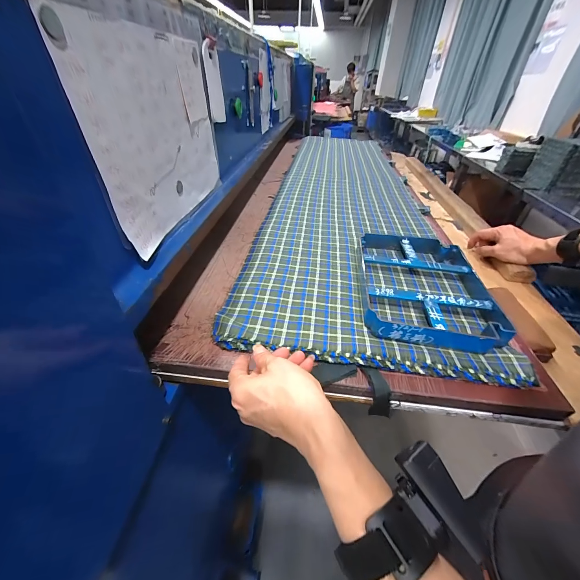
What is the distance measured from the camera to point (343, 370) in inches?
13.51

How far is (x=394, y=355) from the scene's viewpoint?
1.146 feet

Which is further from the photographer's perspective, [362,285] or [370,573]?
[362,285]

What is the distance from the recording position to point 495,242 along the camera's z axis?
59.4cm

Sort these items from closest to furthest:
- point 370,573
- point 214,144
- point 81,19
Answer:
point 370,573, point 81,19, point 214,144

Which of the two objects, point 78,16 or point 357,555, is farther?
point 78,16

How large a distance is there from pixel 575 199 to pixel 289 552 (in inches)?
89.64

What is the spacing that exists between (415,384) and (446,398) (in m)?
0.038

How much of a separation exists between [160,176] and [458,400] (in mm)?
474

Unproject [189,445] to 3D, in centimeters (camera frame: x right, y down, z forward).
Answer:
(-38.8, 59.9, 102.3)

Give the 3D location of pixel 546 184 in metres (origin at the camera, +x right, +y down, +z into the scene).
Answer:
(1.467, -0.604, 1.514)

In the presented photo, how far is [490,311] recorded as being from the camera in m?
0.404

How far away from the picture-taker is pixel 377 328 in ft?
1.214

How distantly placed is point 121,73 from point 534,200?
2070 mm

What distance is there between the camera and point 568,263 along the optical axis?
1.539 ft

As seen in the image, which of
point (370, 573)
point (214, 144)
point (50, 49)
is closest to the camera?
point (370, 573)

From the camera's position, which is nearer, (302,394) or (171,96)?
(302,394)

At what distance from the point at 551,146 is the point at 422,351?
2.075 metres

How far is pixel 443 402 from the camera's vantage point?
13.18 inches

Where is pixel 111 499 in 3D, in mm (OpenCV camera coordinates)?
(-561, 660, 833)

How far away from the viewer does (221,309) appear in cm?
41.4

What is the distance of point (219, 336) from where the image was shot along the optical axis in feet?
1.195

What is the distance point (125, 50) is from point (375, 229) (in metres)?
0.537
